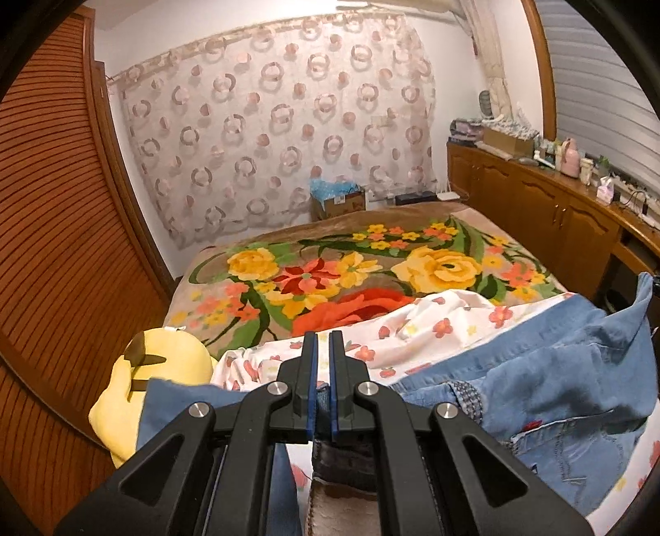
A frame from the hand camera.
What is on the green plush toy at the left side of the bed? The plush toy is yellow, not green.
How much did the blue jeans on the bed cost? I can't tell that from a photo.
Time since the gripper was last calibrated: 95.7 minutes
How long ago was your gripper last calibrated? My gripper was last calibrated 95.7 minutes ago.
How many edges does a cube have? Twelve edges.
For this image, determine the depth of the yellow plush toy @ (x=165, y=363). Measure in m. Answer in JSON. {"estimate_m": 0.42}
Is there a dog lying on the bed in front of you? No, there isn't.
